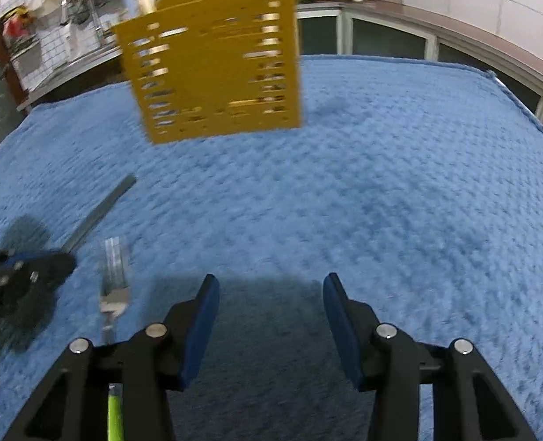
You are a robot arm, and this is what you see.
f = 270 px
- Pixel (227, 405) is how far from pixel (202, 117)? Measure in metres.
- approx 0.227 meters
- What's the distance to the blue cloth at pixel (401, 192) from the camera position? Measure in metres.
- It's about 0.182 meters away.
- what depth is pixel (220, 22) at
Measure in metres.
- 0.164 meters, roughly.
